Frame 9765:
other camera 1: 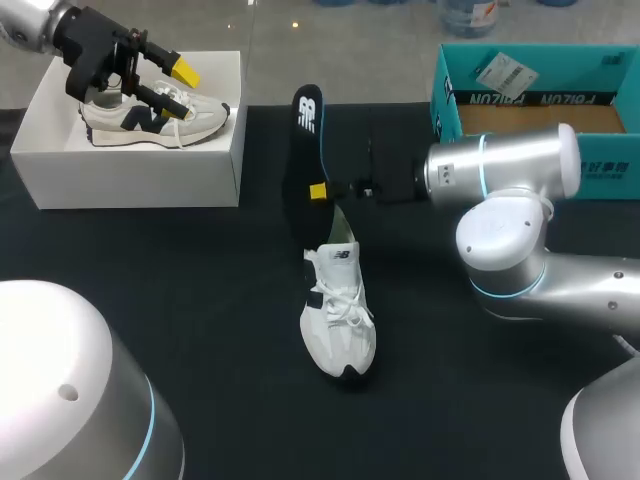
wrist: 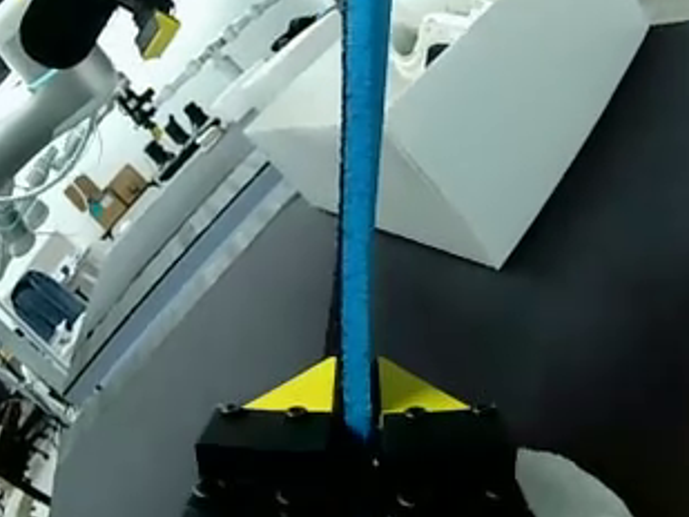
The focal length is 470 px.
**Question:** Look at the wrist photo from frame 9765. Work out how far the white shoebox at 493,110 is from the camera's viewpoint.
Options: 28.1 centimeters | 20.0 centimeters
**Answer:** 28.1 centimeters

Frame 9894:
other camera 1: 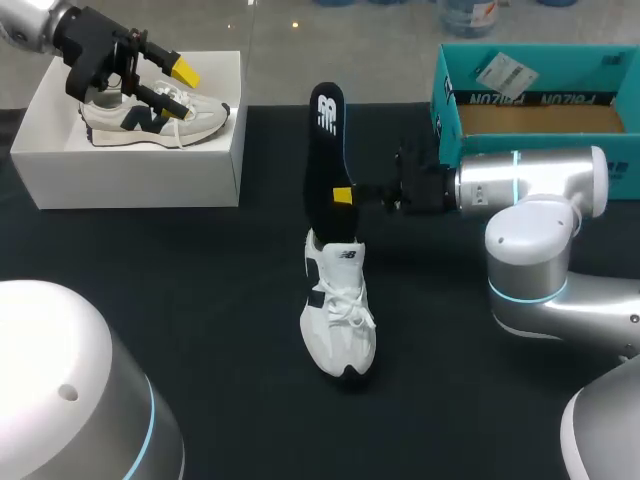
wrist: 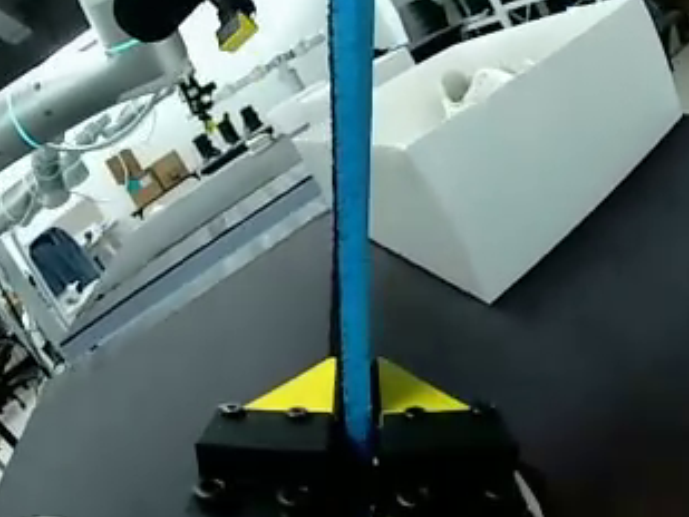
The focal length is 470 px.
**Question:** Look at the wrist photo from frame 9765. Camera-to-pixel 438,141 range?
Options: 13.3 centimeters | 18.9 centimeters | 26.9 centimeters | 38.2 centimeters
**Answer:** 26.9 centimeters

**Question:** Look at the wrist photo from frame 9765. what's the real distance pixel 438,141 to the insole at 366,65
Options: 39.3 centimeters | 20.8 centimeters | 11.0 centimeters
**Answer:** 20.8 centimeters

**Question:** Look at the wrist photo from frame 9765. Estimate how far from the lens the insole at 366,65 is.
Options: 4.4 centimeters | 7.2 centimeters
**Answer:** 7.2 centimeters

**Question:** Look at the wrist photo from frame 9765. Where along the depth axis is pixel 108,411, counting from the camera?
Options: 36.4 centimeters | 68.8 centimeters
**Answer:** 68.8 centimeters

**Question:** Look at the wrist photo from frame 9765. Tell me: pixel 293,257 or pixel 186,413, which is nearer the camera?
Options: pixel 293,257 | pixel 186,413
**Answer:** pixel 186,413

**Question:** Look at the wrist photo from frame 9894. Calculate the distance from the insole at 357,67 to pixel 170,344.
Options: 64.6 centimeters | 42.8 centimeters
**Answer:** 64.6 centimeters

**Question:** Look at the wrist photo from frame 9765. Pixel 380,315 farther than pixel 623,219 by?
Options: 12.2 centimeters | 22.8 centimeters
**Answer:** 12.2 centimeters

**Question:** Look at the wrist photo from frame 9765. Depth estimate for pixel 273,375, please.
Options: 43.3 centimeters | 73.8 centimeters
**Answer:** 43.3 centimeters

